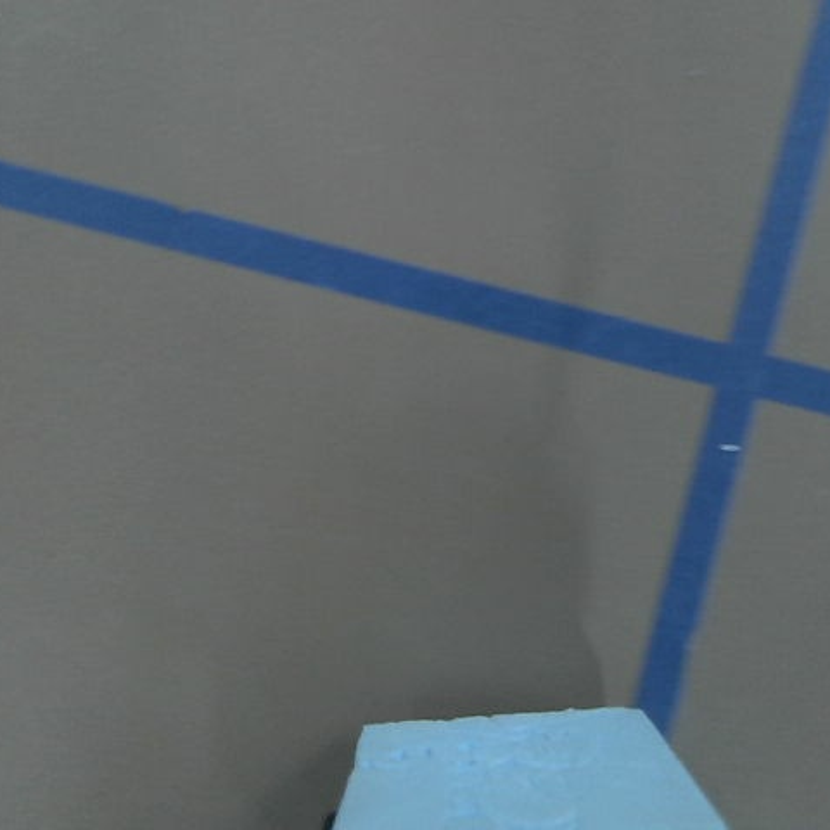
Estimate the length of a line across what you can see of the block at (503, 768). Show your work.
True size ≈ 5.7 cm
Edge pixels: (355, 768), (683, 768)
Size in the image = 683 - 355 = 328 px
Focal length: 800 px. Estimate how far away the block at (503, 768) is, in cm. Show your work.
Distance from the camera = focal length × true size / size in the image = 800 × 5.7 / 328 = 13.9 cm
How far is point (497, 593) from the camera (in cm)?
18.3
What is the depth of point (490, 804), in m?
0.128
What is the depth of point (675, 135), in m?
0.185
